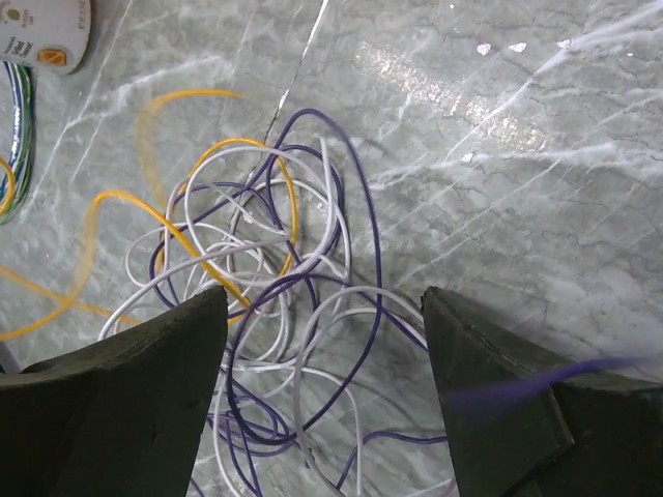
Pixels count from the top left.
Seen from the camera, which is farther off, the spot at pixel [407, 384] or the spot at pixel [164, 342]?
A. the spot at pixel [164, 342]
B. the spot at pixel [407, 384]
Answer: B. the spot at pixel [407, 384]
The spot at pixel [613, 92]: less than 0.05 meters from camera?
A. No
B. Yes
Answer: A. No
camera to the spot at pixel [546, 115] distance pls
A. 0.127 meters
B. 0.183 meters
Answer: A. 0.127 meters
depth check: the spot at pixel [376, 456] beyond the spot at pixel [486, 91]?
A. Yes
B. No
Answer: A. Yes
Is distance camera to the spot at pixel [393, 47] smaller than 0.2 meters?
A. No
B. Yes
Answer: B. Yes
